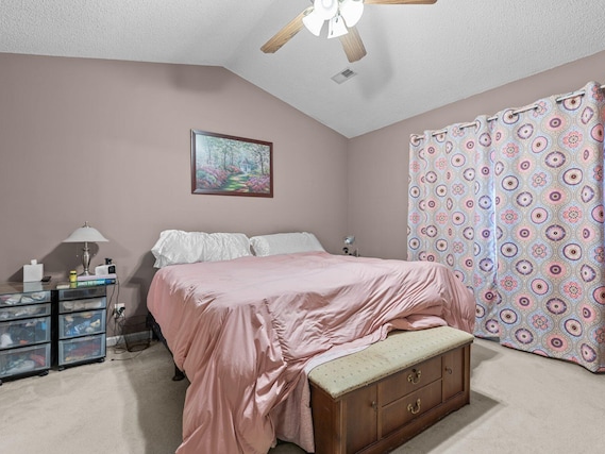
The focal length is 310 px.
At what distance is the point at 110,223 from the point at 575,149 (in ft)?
13.0

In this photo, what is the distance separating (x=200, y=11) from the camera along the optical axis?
94.7 inches

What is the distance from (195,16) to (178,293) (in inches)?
84.8

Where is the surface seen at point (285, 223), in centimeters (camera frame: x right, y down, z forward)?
(-22, -4, 394)

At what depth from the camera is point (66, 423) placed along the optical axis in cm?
172

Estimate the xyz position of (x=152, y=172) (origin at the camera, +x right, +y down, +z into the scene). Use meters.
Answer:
(-1.48, -0.54, 3.07)

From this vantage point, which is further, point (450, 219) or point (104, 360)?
point (450, 219)

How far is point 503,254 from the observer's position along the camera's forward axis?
2.81 m

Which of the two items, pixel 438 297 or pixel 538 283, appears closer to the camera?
pixel 438 297

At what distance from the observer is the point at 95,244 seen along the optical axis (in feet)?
9.28

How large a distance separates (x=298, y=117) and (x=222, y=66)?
1087 millimetres

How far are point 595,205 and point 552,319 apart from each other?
0.95 metres

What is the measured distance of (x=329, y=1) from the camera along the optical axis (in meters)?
1.80

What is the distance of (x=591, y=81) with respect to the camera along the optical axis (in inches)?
92.8

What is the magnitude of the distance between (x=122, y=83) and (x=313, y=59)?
1833 millimetres

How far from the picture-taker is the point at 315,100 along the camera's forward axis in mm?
3788

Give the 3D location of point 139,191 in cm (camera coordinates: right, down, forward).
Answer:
(-157, -34, 301)

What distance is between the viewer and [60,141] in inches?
106

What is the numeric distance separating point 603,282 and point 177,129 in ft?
12.7

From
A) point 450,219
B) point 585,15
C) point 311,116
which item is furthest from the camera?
point 311,116

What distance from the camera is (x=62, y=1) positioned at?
6.71ft

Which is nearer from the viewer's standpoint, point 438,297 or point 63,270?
point 438,297

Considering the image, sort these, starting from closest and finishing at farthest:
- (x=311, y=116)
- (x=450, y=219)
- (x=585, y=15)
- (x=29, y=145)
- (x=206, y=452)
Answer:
(x=206, y=452), (x=585, y=15), (x=29, y=145), (x=450, y=219), (x=311, y=116)
